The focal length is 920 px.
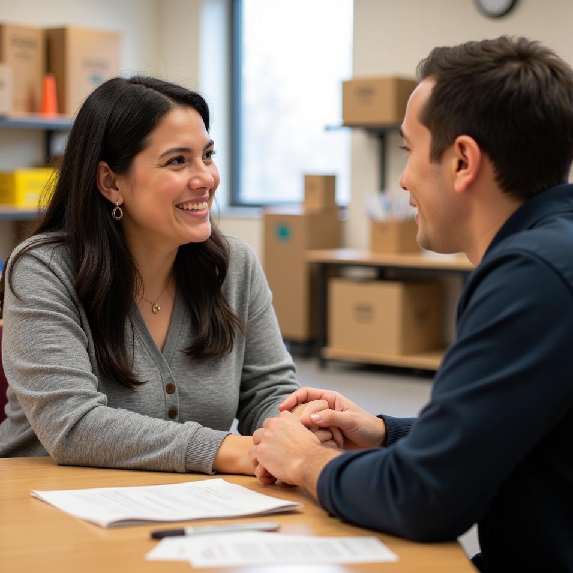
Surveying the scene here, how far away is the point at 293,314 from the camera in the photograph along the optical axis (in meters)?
5.93

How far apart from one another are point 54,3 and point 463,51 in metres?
5.66

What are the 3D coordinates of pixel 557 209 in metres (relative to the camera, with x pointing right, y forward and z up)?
(0.34, 1.14, 0.10)

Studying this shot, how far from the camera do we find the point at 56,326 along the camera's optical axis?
160 cm

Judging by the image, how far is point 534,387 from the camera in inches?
39.1

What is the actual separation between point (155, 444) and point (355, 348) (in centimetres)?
405

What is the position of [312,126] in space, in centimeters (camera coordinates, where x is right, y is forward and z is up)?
(19, 672, 117)

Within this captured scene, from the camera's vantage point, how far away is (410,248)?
5.55m

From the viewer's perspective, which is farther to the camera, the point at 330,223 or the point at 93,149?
the point at 330,223

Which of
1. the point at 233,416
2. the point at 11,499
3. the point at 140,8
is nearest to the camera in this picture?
the point at 11,499

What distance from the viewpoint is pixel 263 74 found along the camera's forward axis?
695 cm

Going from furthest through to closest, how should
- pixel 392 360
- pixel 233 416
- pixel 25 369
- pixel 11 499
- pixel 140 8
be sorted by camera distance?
pixel 140 8, pixel 392 360, pixel 233 416, pixel 25 369, pixel 11 499

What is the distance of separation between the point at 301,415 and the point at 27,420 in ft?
1.78

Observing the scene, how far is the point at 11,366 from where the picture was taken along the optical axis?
159 cm

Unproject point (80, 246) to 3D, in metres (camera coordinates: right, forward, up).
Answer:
(-0.39, 1.75, 0.08)

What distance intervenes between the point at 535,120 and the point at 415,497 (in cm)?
47

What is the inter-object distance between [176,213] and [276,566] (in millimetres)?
930

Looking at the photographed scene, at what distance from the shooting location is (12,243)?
2.08 metres

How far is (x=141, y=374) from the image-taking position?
5.66 feet

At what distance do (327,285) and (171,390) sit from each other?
13.4 ft

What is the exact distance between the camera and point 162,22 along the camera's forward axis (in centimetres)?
703

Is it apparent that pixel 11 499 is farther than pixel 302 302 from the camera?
No
